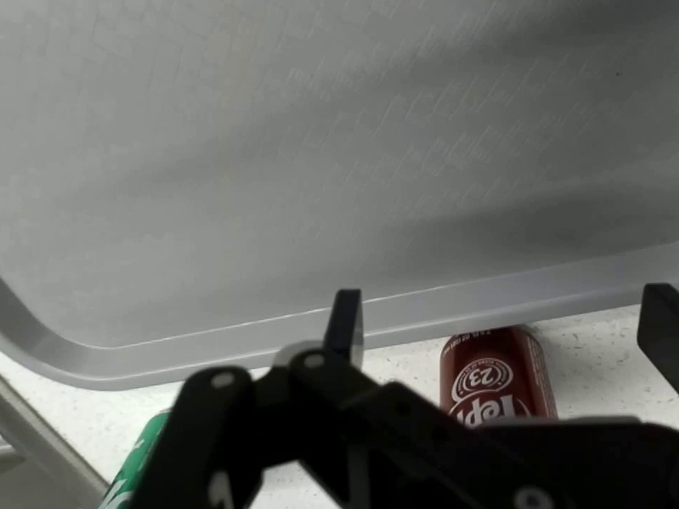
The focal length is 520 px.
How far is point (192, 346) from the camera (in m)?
0.288
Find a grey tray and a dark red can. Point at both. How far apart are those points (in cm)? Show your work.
Grey tray: pixel (489, 160), depth ≈ 22.3 cm
Dark red can: pixel (495, 384), depth ≈ 23.7 cm
Offset in the image plane ≈ 10.1 cm
Depth offset = 23.7 - 22.3 = 1.4 cm
Straight-line distance = sqrt(offset in the image plane^2 + depth offset^2) = sqrt(10.1^2 + 1.4^2) = 10.2 cm
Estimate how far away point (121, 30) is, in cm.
20.2
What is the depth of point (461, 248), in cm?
24.9
